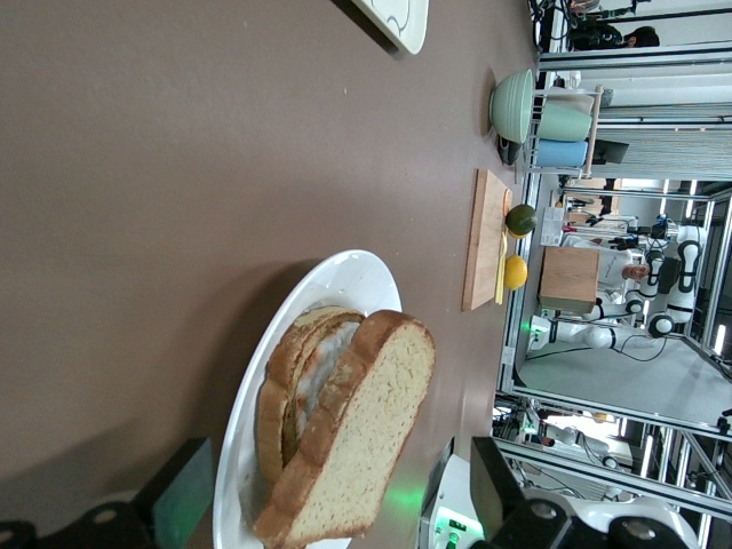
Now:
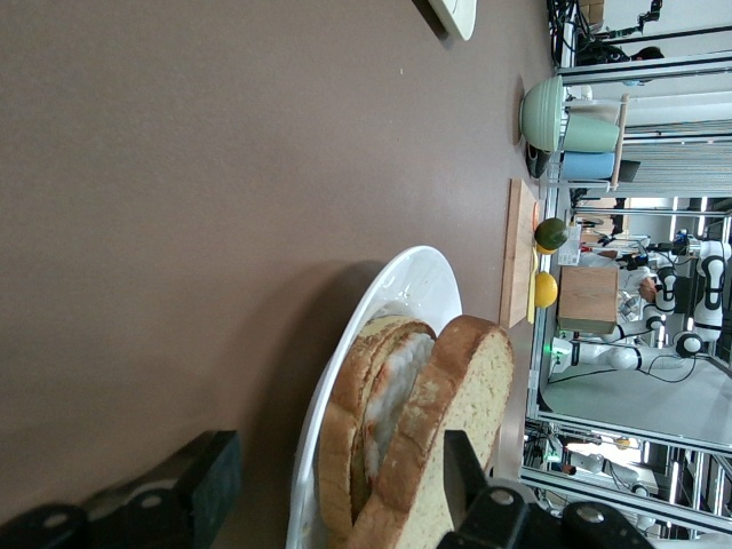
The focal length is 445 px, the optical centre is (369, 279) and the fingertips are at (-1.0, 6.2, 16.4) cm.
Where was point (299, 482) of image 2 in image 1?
[226, 445]
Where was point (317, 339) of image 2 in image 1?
[256, 329]
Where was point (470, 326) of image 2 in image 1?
[385, 320]
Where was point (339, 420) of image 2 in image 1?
[274, 394]
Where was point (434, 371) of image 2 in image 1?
[351, 356]
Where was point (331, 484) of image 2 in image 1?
[267, 444]
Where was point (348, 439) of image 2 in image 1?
[280, 409]
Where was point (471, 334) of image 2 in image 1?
[384, 327]
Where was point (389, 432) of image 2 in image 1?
[314, 404]
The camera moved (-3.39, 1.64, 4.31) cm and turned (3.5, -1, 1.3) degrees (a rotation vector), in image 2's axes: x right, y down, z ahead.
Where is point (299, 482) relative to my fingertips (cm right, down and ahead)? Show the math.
In image 1: (226, 445)
Lens distortion: small
With the camera's turn undone = (226, 445) rotated by (-3.5, 1, -1.3) degrees = (235, 479)
Shift in x = 235 - 299 = -64 px
Pixels from centre = 235 - 369 = -134 px
Depth = (focal length * move right - pixels from centre * move ahead) / shift = (445 * (-3.39) - (-134) * 4.31) / (-64) = (-1508.55 - (-577.54)) / (-64) = -931.01 / (-64) = 14.5 cm
Right of the camera = (x - centre x) * depth / focal length = (299 - 369) * 14.5 / 445 = -2.3 cm
Down from the camera = (y - centre y) * depth / focal length = (482 - 279) * 14.5 / 445 = 6.6 cm
From the fingertips = (right, down, depth) - fingertips = (-2.3, 6.6, 14.5) - (-1.0, 6.2, 16.4) = (-1.3, 0.4, -1.9) cm
Between the fingers? yes
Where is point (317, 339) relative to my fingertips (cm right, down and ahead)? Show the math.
In image 1: (256, 329)
Lens distortion: small
With the camera's turn undone = (256, 329) rotated by (-3.5, 1, -1.3) degrees = (265, 359)
Shift in x = 265 - 317 = -52 px
Pixels from centre = 265 - 369 = -104 px
Depth = (focal length * move right - pixels from centre * move ahead) / shift = (445 * (-3.39) - (-104) * 4.31) / (-52) = (-1508.55 - (-448.24)) / (-52) = -1060.31 / (-52) = 20.4 cm
Right of the camera = (x - centre x) * depth / focal length = (317 - 369) * 20.4 / 445 = -2.4 cm
Down from the camera = (y - centre y) * depth / focal length = (339 - 279) * 20.4 / 445 = 2.8 cm
From the fingertips = (right, down, depth) - fingertips = (-2.4, 2.8, 20.4) - (-1.0, 6.2, 16.4) = (-1.4, -3.4, 4.0) cm
Between the fingers? no
